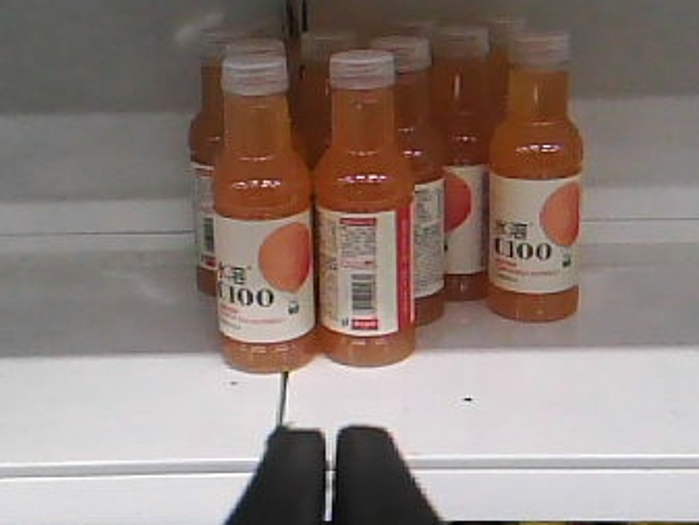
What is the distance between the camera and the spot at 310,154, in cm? 65.7
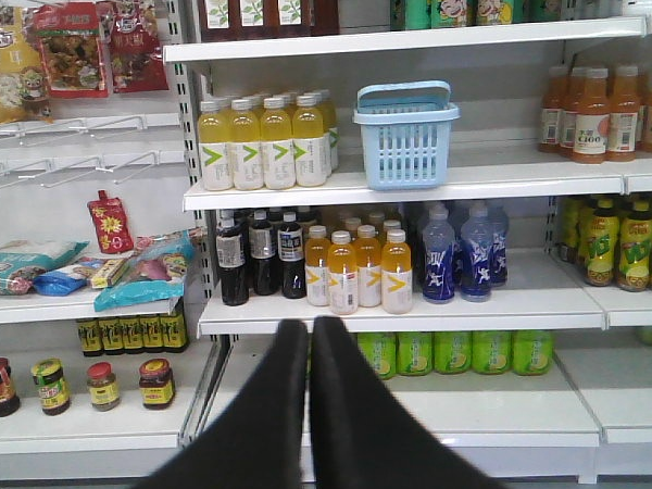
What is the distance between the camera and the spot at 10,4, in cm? 124.7
